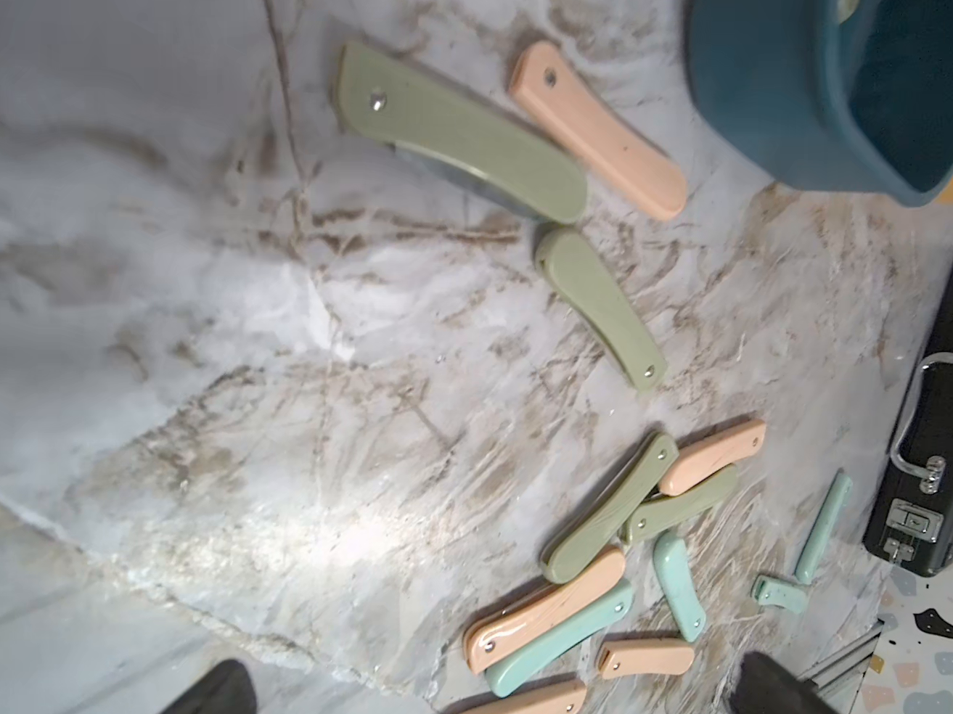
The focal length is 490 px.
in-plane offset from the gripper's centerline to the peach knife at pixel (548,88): 2.0 centimetres to the right, 10.3 centimetres up
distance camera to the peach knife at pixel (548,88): 17.3 centimetres
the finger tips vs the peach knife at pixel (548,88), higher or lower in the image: lower
